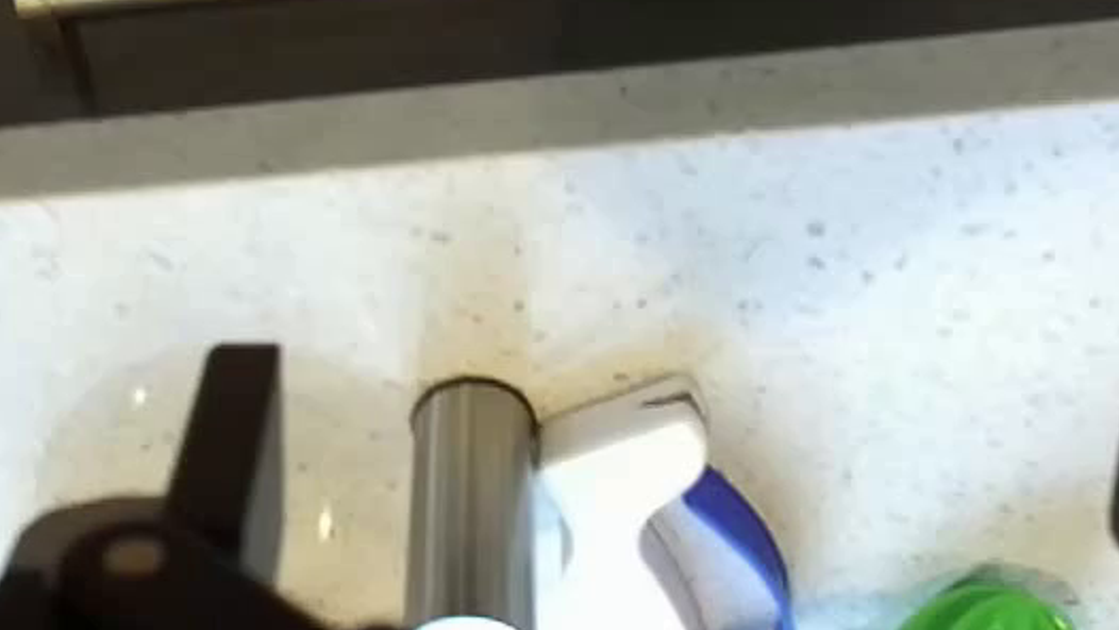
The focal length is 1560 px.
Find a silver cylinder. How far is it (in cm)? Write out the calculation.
Pixel: (471, 418)
Opposite edges: (412, 505), (529, 506)
Size in pixels = √((529 − 412)² + (506 − 505)²) = 117 px
Actual size ≈ 2.9 cm
Depth = focal length × actual size / size in pixels = 1560 × 2.9 / 117 = 38.7 cm
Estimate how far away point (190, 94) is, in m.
0.434
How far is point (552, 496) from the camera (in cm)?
41.6
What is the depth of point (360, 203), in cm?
38.0
